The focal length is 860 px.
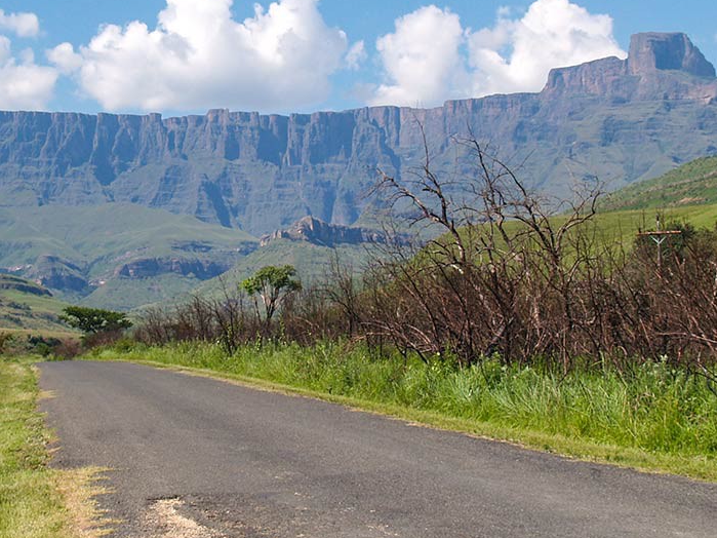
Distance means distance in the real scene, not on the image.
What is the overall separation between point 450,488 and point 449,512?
3.08ft

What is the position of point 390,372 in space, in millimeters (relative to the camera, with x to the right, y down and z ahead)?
(551, 1972, 17065)

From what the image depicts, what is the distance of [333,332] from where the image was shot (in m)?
25.7

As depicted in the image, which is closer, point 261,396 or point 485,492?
point 485,492

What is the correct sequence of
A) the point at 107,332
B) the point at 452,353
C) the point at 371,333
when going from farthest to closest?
the point at 107,332 → the point at 371,333 → the point at 452,353

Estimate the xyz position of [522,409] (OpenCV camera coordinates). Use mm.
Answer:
(2203, 1911, 12540)

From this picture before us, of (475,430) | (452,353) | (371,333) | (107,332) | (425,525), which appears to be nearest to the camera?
(425,525)

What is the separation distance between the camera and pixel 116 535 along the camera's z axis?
7106 mm

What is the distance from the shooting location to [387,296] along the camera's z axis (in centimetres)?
2147

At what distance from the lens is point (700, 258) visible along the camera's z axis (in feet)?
45.4

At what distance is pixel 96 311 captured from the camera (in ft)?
253

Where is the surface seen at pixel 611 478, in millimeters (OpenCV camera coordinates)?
(2302, 1930, 8622)

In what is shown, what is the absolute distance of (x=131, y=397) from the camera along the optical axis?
1926 cm

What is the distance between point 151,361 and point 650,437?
32508 millimetres

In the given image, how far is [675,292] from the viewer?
12.5 meters

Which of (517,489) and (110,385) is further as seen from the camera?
(110,385)

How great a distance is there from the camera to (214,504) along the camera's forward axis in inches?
319

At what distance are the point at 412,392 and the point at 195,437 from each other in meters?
4.38

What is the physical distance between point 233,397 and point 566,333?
7.12 m

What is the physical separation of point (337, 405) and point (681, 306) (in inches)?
239

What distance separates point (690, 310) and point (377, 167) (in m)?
6.07

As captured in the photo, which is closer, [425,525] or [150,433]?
[425,525]

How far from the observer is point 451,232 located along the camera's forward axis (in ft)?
55.0
